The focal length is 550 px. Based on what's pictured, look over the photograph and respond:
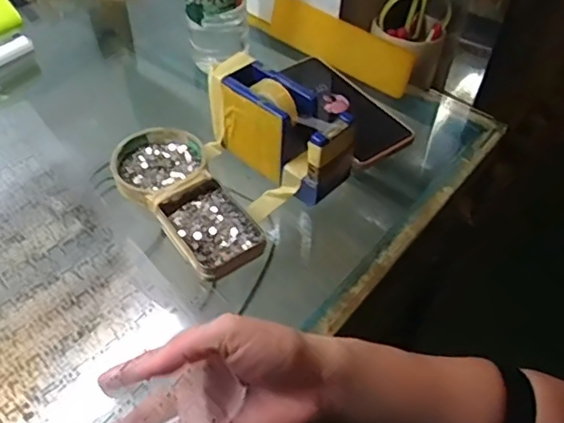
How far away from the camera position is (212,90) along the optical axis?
1.616 feet

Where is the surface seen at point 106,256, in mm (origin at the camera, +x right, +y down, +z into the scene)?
(-145, 37, 455)

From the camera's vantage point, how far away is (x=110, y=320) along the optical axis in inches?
16.28

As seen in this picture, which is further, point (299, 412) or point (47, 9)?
point (47, 9)

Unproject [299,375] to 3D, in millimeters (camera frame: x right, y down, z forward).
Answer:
(10, 97, 326)

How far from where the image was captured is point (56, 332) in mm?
408

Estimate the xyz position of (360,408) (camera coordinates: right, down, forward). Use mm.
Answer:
(49, 122, 341)

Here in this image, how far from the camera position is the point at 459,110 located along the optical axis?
0.602 metres

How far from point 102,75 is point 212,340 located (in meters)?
0.767

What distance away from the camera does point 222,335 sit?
12.26 inches

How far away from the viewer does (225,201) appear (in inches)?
19.20

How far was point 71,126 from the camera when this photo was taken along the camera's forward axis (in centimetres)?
94.3

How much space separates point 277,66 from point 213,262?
0.366 meters

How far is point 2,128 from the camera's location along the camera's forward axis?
55.6cm

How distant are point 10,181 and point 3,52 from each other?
21.4 centimetres

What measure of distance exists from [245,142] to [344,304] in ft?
0.569

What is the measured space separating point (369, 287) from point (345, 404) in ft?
0.418

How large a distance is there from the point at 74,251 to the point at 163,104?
1.990 feet

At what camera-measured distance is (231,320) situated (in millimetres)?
316

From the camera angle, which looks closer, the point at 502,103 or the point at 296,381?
the point at 296,381

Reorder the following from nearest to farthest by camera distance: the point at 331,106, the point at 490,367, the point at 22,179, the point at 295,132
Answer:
the point at 490,367 < the point at 295,132 < the point at 22,179 < the point at 331,106

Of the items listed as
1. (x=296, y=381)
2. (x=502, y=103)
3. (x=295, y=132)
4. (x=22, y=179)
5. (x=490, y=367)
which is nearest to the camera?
(x=296, y=381)
